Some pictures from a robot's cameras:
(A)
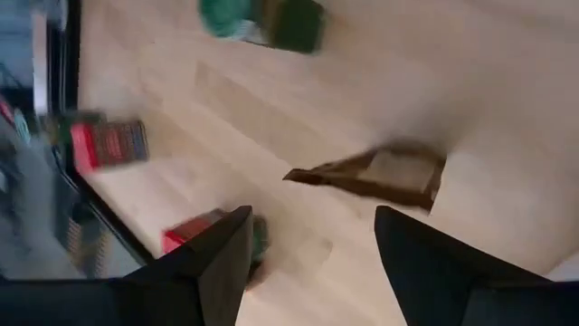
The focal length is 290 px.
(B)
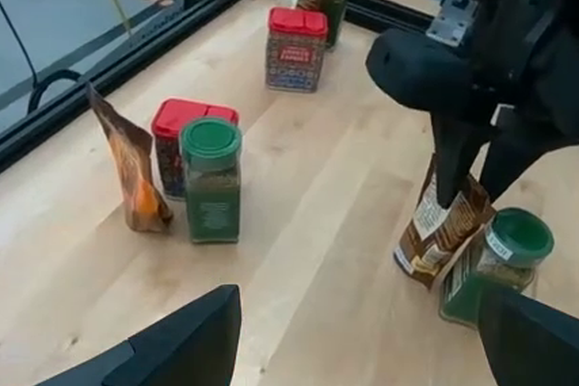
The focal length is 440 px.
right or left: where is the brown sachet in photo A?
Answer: right
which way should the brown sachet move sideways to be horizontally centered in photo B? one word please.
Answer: left
